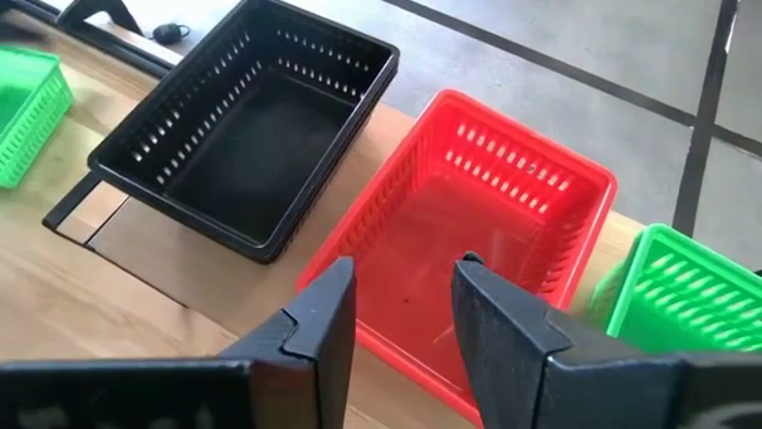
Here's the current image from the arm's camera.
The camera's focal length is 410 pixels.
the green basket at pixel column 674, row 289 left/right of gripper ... right
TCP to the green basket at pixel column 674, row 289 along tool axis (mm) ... 114
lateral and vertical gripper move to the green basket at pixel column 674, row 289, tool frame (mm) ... right: 174; down: 78
